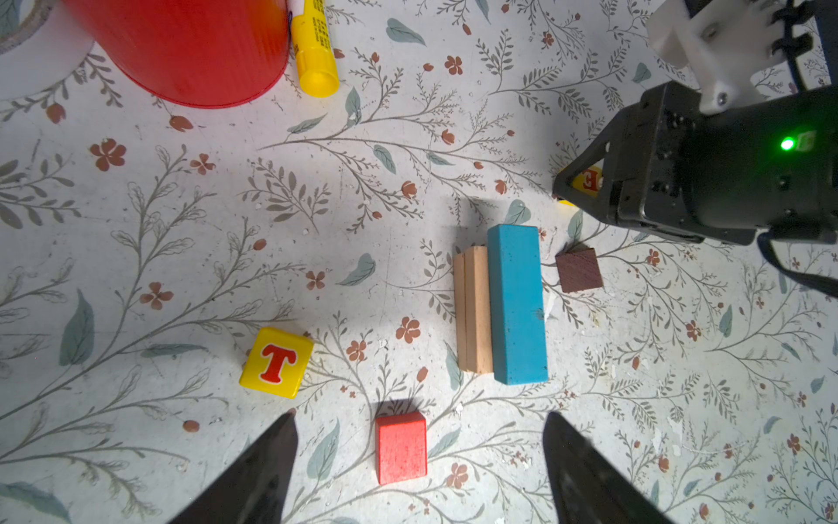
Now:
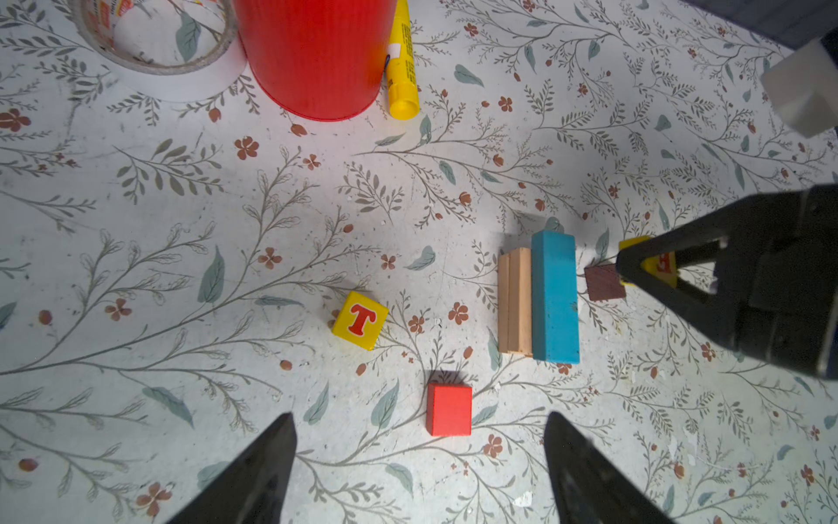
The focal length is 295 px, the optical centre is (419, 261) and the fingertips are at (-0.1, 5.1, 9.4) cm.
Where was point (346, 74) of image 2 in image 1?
[235, 43]
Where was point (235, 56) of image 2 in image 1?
[71, 28]
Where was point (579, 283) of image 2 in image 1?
[550, 275]
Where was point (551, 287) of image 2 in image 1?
[510, 295]
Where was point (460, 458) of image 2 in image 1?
[419, 497]
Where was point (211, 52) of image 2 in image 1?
[24, 24]
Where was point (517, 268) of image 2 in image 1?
[472, 272]
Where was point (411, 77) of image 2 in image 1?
[322, 39]
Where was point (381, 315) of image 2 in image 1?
[303, 352]
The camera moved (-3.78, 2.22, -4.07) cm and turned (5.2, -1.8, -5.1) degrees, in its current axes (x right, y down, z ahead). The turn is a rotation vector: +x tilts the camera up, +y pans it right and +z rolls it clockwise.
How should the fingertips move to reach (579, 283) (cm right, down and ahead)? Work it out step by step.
Match in image 1: (550, 275)
Lens distortion: small
Without the rotation = (550, 275) rotated by (-5.2, 1.8, 5.1) degrees = (560, 315)
Shift in y = 315 - 283 = 32 px
Pixels from centre = 315 - 261 = 54 px
Depth = (focal length × move down - pixels from centre × move ahead) / shift = (295 × 2.22 - 54 × (-4.07)) / 32 = (654.9 - (-219.78)) / 32 = 874.68 / 32 = 27.3 cm
Right of the camera ≈ 14.9 cm
Down from the camera ≈ 1.9 cm
Offset = (right, down, depth) - fingertips = (14.9, 1.9, 27.3) - (-0.1, 5.1, 9.4) = (15.0, -3.2, 17.9) cm
Between the fingers? no
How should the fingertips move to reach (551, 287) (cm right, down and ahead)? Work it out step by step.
Match in image 1: (510, 295)
Lens distortion: small
Without the rotation = (510, 295) rotated by (-5.2, 1.8, 5.1) degrees = (517, 332)
Shift in y = 332 - 287 = 45 px
Pixels from centre = 332 - 261 = 71 px
Depth = (focal length × move down - pixels from centre × move ahead) / shift = (295 × 2.22 - 71 × (-4.07)) / 45 = (654.9 - (-288.97)) / 45 = 943.87 / 45 = 21.0 cm
Right of the camera ≈ 9.4 cm
Down from the camera ≈ 1.7 cm
Offset = (right, down, depth) - fingertips = (9.4, 1.7, 21.0) - (-0.1, 5.1, 9.4) = (9.5, -3.4, 11.6) cm
Between the fingers? no
